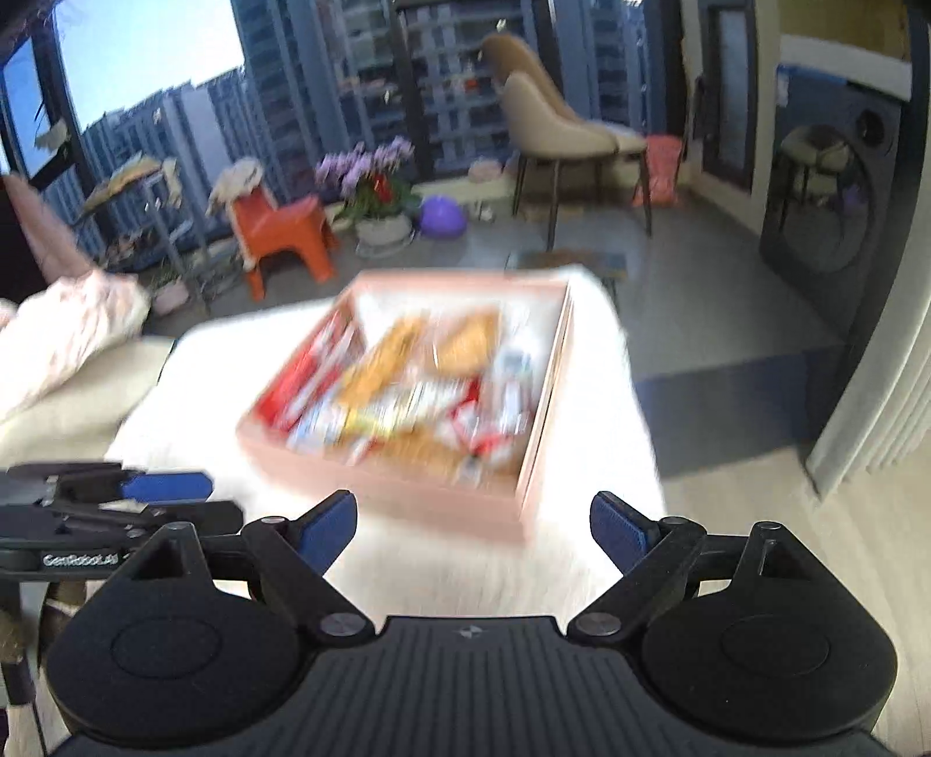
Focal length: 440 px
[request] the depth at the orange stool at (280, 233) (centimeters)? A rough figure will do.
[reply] about 162 cm
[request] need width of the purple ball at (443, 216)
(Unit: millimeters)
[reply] about 205 mm
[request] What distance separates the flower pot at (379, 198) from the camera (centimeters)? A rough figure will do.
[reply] about 172 cm
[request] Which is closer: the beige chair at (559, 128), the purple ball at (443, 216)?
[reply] the beige chair
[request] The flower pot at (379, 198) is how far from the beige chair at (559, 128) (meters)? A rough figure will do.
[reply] about 0.83 m
